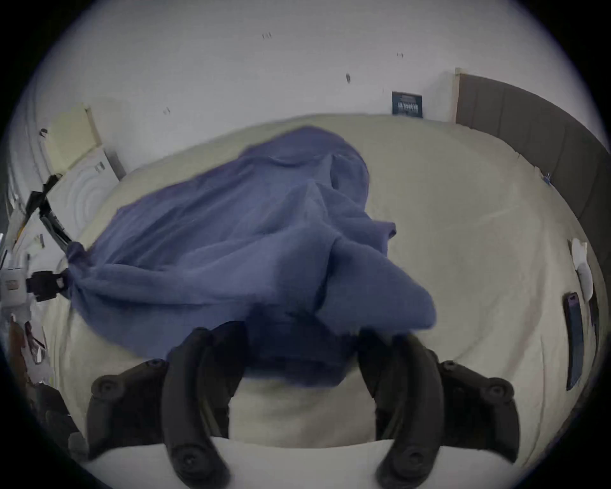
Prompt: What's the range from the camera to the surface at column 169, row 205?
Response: 23.7cm

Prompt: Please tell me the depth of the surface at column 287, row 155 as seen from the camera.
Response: 26.8cm

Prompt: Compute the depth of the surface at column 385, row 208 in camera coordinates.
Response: 18.5cm

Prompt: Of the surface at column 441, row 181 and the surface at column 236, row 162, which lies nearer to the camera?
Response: the surface at column 441, row 181

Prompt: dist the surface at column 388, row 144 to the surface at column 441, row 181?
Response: 16.5cm

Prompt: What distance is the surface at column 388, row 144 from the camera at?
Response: 32.2cm

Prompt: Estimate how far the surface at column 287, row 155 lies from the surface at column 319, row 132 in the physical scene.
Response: 10.4cm

